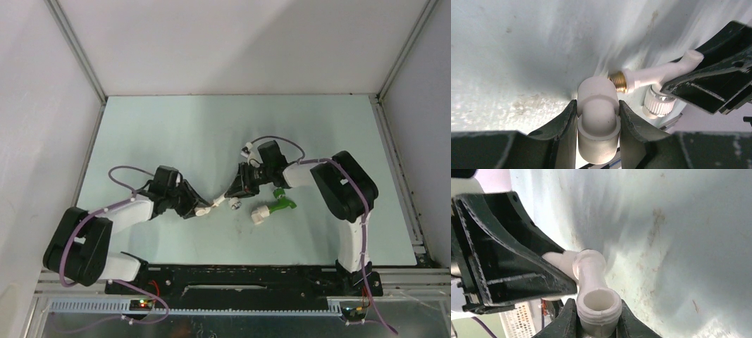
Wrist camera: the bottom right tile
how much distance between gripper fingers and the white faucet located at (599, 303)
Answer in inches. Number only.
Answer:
1.3
